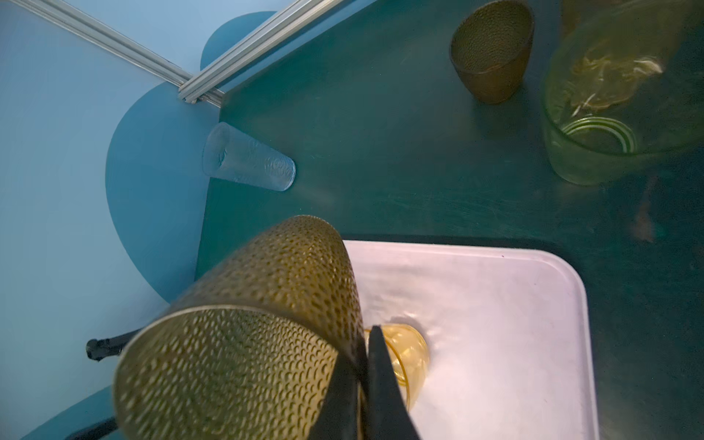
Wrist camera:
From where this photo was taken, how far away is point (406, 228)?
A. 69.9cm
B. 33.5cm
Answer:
B
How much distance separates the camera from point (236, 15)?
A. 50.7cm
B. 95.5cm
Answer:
A
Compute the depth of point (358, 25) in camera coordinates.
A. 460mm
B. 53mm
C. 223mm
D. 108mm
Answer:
A
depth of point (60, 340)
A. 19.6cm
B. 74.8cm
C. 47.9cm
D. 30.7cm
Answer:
C
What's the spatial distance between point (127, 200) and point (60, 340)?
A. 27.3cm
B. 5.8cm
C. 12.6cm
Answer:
A
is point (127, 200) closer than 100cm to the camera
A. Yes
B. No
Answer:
A
